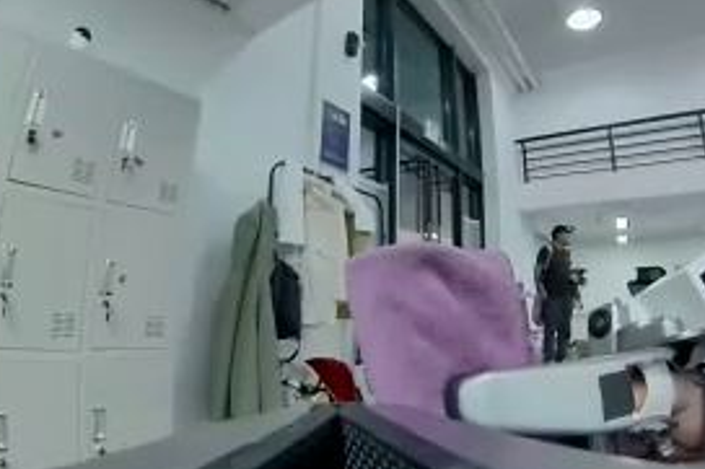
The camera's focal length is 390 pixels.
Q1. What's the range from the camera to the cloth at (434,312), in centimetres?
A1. Approx. 15.8 cm.

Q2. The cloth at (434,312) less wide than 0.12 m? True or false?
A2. True.

